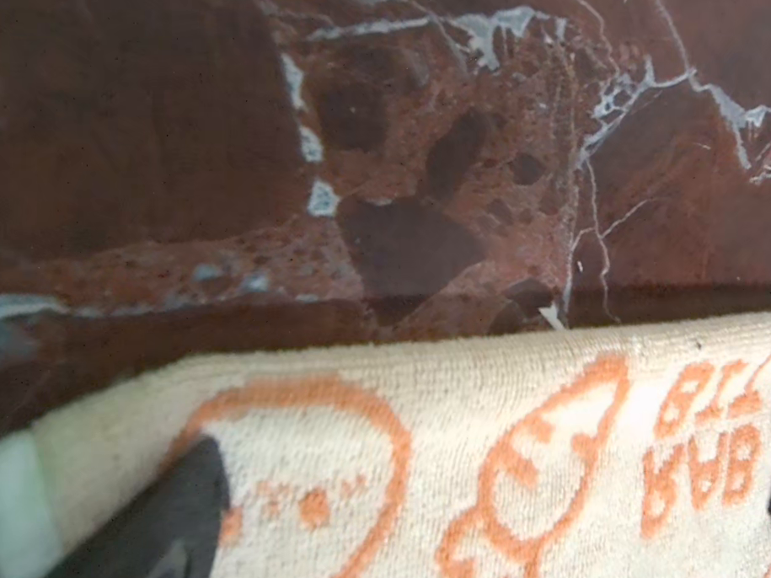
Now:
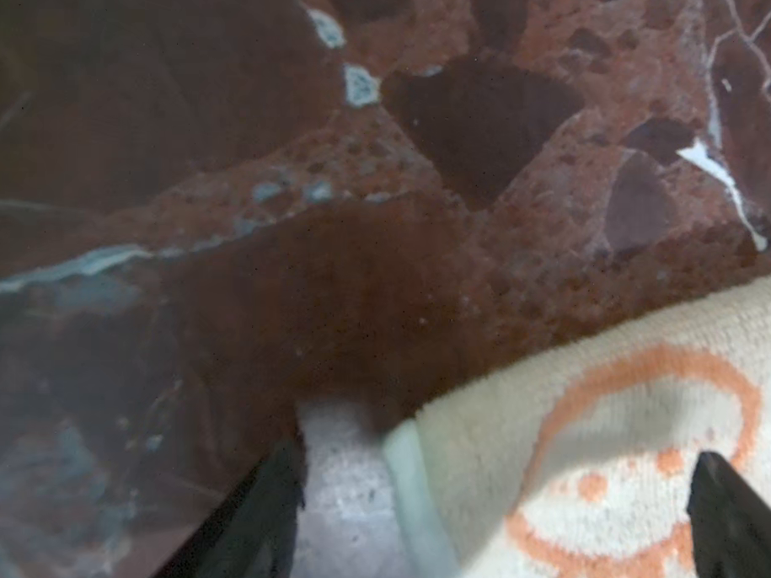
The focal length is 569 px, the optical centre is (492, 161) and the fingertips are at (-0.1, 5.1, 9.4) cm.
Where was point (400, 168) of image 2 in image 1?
[333, 276]
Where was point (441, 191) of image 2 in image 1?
[360, 304]
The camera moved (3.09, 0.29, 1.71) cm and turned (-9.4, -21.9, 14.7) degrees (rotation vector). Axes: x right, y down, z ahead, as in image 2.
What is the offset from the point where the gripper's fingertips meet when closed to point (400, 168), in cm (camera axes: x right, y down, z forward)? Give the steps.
Same point in image 1: (333, 276)
Lens distortion: small
With the camera's turn undone = (333, 276) rotated by (9.4, 21.9, -14.7) degrees = (575, 187)
Shift in x = 575 - 400 = 175 px
Pixels from centre = 575 - 492 = 83 px
Depth = (focal length * move right - pixels from centre * move ahead) / shift = (569 * 3.09 - 83 * 1.71) / 175 = (1758.21 - 141.93) / 175 = 1616.28 / 175 = 9.2 cm
Right of the camera = (x - centre x) * depth / focal length = (400 - 492) * 9.2 / 569 = -1.5 cm
Down from the camera = (y - centre y) * depth / focal length = (168 - 161) * 9.2 / 569 = 0.1 cm
Offset = (right, down, depth) - fingertips = (-1.5, 0.1, 9.2) - (-0.1, 5.1, 9.4) = (-1.4, -5.0, -0.2) cm
If I closed now, would that point be between the fingertips? no
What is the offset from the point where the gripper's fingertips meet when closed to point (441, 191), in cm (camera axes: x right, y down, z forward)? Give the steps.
Same point in image 1: (360, 304)
Lens distortion: small
With the camera's turn undone = (360, 304) rotated by (9.4, 21.9, -14.7) degrees = (607, 207)
Shift in x = 607 - 441 = 166 px
Pixels from centre = 607 - 492 = 115 px
Depth = (focal length * move right - pixels from centre * move ahead) / shift = (569 * 3.09 - 115 * 1.71) / 166 = (1758.21 - 196.65) / 166 = 1561.56 / 166 = 9.4 cm
Right of the camera = (x - centre x) * depth / focal length = (441 - 492) * 9.4 / 569 = -0.8 cm
Down from the camera = (y - centre y) * depth / focal length = (191 - 161) * 9.4 / 569 = 0.5 cm
Offset = (right, down, depth) - fingertips = (-0.8, 0.5, 9.4) - (-0.1, 5.1, 9.4) = (-0.7, -4.6, 0.0) cm
If I closed now, would that point be between the fingertips? no
